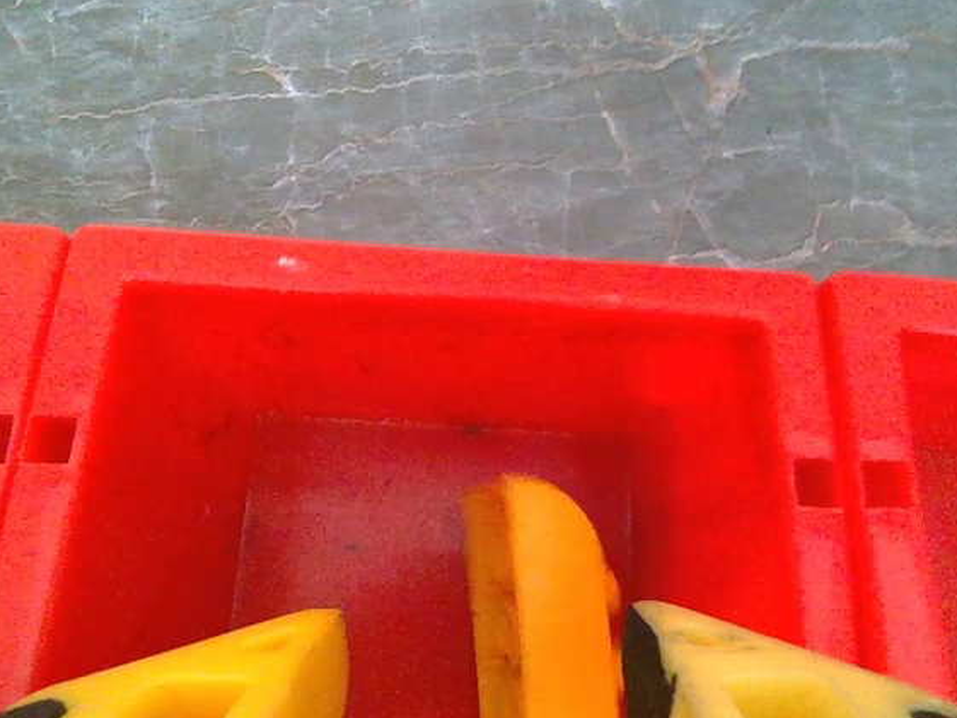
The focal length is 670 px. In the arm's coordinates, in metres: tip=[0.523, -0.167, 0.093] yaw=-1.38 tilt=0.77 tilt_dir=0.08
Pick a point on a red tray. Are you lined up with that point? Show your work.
Red tray: at (266, 416)
Where the gripper would land if lowered vertically: (452, 626)
Gap right in the picture ≈ -0.048 m
Gap up in the picture ≈ 0.052 m
Picture right, in the arm's axes = (cos(yaw), sin(yaw)) = (cos(-1.38), sin(-1.38)) = (0.190, -0.982)
Picture up, in the arm's axes = (-sin(yaw), cos(yaw)) = (0.982, 0.190)
Move = gap right * picture right + gap up * picture up = -0.048 * (0.190, -0.982) + 0.052 * (0.982, 0.190) = (0.042, 0.057) m
New position = tip + move = (0.523, -0.167) + (0.042, 0.057) = (0.565, -0.110) m
Length of the move = sqrt(0.042^2 + 0.057^2) = 0.071 m
Lined up (within 0.02 m)? 0.071 >= 0.02, so no
